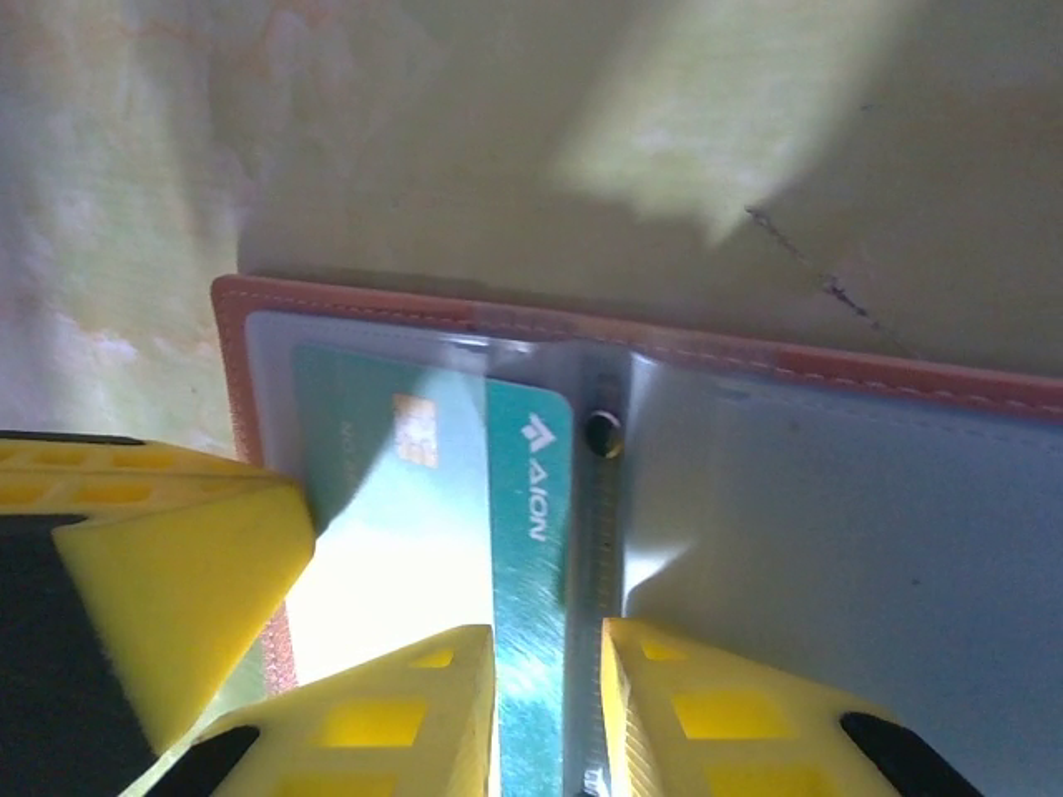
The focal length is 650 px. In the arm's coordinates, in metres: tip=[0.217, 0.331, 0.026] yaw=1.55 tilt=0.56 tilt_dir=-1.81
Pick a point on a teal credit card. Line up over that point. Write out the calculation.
Teal credit card: at (440, 465)
Where the gripper would land: (567, 631)
Error right in the image ~ -0.021 m
Error up in the image ~ 0.024 m
Image right, in the arm's axes = (cos(yaw), sin(yaw)) = (cos(1.55), sin(1.55)) = (0.021, 1.000)
Image up, in the arm's axes = (-sin(yaw), cos(yaw)) = (-1.000, 0.021)
Move = error right * image right + error up * image up = -0.021 * (0.021, 1.000) + 0.024 * (-1.000, 0.021) = (-0.024, -0.020) m
New position = tip + move = (0.217, 0.331) + (-0.024, -0.020) = (0.193, 0.311) m
Distance to move = sqrt((-0.024)**2 + (-0.020)**2) = 0.031 m
Lined up already (within 0.02 m)? 0.031 >= 0.02, so no
